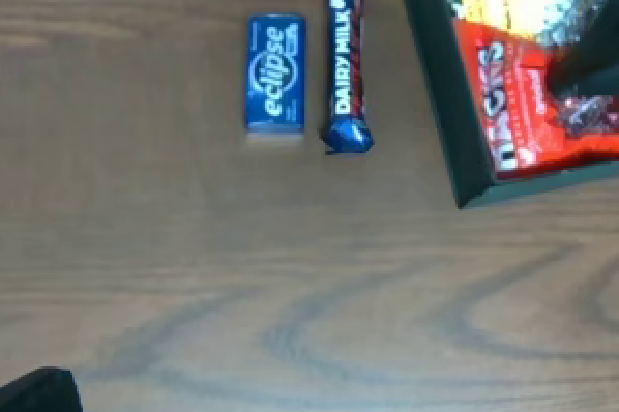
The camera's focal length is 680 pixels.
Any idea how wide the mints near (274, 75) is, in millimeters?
~38 millimeters
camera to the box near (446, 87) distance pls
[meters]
~0.441 meters
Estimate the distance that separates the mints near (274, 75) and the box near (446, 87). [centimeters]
~11.4 centimeters
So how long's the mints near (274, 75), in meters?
~0.081 meters
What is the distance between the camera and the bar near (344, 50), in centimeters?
~44.7 centimeters
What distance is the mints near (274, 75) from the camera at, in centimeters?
~44.6 centimeters
